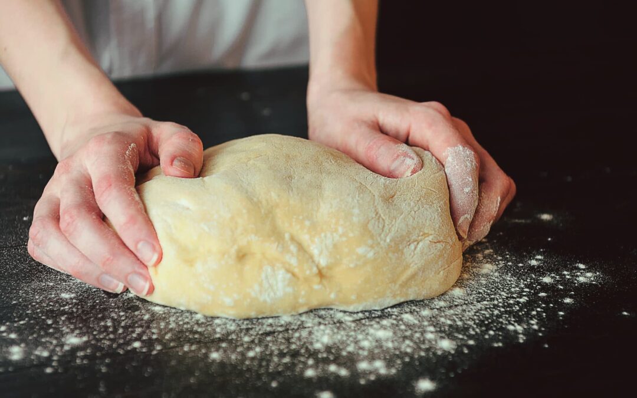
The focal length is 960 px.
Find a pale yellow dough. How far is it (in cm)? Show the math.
Position in the image: (298, 231)
Edges: (156, 229), (453, 233)
Span in the image = sqrt((453 - 156)^2 + (233 - 229)^2) = 297 px
Real span ≈ 18.5 cm
Depth = focal length * real span / span in the image = 960 * 18.5 / 297 = 59.8 cm
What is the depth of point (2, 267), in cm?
65.5
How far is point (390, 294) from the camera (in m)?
0.600
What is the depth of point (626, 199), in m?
0.758
